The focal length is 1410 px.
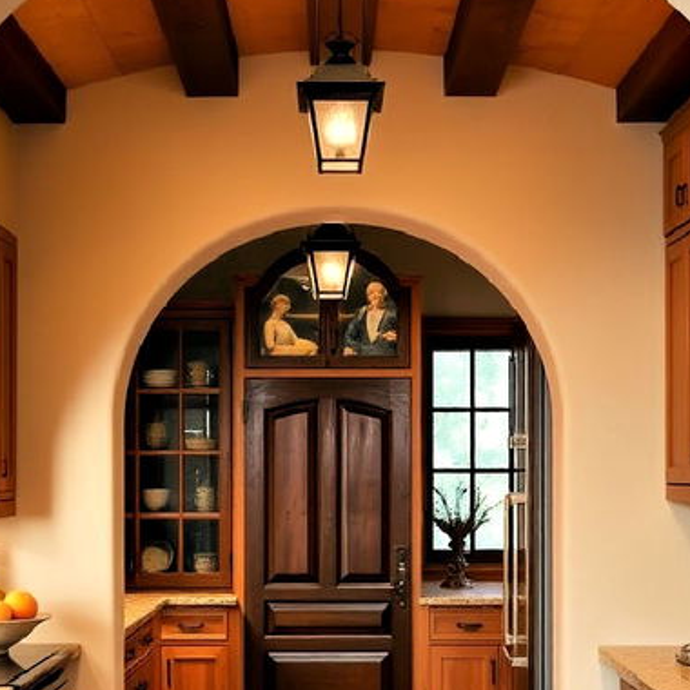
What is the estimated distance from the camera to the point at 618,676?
4.38 meters

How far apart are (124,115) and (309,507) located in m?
2.84

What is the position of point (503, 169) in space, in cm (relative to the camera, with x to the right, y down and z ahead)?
(51, -56, 455)

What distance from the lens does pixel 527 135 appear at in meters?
4.56

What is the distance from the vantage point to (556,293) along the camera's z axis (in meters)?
4.50

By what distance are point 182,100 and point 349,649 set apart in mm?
3265

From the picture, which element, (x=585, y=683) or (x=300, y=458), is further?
(x=300, y=458)

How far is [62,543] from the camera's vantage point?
4.47 m

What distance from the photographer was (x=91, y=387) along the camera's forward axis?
14.8 ft

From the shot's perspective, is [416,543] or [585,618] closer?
[585,618]

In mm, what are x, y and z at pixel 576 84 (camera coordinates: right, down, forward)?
(744, -836, 4580)

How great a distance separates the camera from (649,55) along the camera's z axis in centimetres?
414

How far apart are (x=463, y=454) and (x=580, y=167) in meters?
3.21

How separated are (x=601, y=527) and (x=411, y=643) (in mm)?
2586

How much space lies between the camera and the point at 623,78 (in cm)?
445

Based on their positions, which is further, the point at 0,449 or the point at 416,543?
the point at 416,543

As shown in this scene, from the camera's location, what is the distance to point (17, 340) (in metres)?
4.52

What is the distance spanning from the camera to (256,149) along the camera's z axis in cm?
456

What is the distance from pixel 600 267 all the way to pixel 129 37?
5.32ft

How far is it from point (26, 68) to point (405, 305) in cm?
309

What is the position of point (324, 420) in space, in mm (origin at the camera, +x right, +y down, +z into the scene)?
(-103, 370, 6912)
